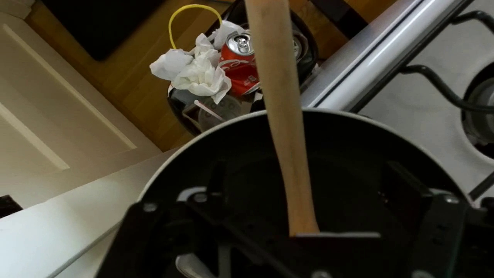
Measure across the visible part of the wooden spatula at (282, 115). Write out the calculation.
Real size ≈ 2.1 cm
Edge pixels: (268, 118), (302, 113)
Size in the image = √((302 − 268)² + (118 − 113)²) = 34 px
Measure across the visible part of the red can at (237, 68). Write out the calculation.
Real size ≈ 10.4 cm
Edge pixels: (231, 34), (243, 94)
Size in the image = √((243 − 231)² + (94 − 34)²) = 61 px
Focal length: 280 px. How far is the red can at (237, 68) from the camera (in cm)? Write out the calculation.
Depth = focal length × real size ÷ size in the image = 280 × 10.4 ÷ 61 = 47.7 cm
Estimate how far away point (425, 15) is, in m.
0.243
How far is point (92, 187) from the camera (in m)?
0.488
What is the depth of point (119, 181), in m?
0.555
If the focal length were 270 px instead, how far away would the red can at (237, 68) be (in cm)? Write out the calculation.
Depth = focal length × real size ÷ size in the image = 270 × 10.4 ÷ 61 = 46.0 cm
